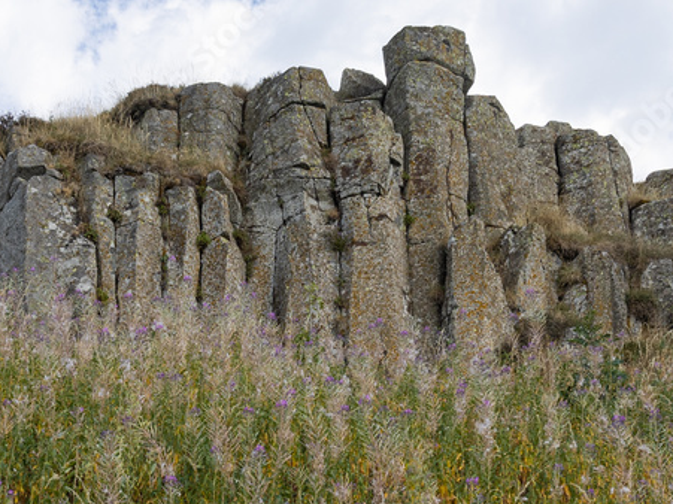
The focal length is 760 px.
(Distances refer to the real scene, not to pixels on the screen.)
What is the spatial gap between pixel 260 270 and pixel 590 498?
10.8 metres

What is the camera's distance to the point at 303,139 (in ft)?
54.6

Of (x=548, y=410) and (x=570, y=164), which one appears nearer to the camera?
(x=548, y=410)

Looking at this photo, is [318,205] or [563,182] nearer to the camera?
[318,205]

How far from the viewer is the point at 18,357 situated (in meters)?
6.80

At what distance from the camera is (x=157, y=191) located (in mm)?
14666

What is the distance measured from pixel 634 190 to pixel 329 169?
1109 cm

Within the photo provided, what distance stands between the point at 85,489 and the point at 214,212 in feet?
36.8

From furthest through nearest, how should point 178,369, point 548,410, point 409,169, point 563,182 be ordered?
point 563,182 → point 409,169 → point 178,369 → point 548,410

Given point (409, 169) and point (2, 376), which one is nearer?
point (2, 376)

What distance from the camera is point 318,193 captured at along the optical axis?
52.4ft

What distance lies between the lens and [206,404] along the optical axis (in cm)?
590

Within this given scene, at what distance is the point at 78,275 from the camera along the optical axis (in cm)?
1315

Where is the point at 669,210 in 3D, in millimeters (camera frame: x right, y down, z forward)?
(8943, -1093, 21541)

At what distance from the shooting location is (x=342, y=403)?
558 centimetres

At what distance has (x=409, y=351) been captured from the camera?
9353 millimetres

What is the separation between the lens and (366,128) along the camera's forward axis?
16.7m

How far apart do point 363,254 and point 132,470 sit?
10704mm

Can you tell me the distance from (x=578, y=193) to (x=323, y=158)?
8864mm

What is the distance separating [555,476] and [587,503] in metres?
0.52

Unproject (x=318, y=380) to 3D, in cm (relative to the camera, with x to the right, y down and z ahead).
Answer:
(-18, 124, 728)

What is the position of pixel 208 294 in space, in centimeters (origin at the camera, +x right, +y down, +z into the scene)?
(-239, 79, 1389)

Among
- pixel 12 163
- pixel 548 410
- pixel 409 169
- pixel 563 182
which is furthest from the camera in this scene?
pixel 563 182
